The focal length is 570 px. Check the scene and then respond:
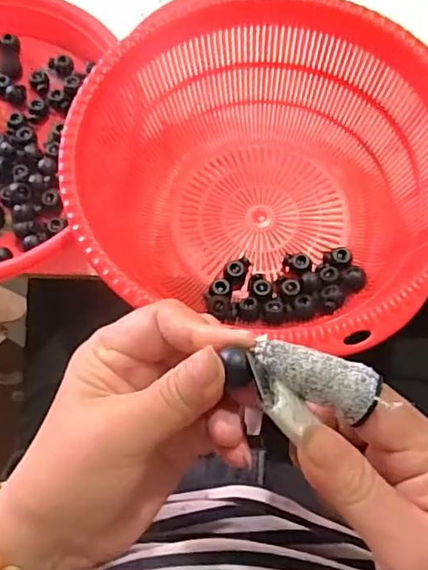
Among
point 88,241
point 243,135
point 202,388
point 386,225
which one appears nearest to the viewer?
point 202,388

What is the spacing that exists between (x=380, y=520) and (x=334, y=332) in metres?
0.11

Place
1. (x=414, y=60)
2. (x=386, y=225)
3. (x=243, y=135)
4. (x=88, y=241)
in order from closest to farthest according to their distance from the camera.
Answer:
(x=88, y=241), (x=414, y=60), (x=386, y=225), (x=243, y=135)

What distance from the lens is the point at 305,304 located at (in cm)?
36.5

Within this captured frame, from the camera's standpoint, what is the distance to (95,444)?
0.672 ft

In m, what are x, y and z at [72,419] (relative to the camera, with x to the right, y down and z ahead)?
(-0.056, 0.053, 0.217)

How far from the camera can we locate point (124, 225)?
384 millimetres

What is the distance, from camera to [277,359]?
0.666 feet

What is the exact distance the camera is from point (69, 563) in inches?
8.98

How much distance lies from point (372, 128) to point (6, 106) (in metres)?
0.28

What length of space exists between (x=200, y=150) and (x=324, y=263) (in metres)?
0.12

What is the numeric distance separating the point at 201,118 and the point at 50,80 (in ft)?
0.42

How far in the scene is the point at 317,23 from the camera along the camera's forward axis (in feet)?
1.22

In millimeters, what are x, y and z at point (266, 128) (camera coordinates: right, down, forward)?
(38, -114, 432)

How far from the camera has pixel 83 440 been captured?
208 mm

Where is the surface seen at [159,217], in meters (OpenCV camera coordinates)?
(-0.038, -0.046, 0.399)

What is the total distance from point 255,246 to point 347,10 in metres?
0.16

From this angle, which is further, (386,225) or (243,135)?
(243,135)

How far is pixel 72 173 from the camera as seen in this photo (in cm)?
33.5

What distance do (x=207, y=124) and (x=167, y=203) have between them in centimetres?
7.0

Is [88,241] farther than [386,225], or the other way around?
[386,225]

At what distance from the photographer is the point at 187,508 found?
29.3 centimetres

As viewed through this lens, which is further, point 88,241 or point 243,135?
point 243,135
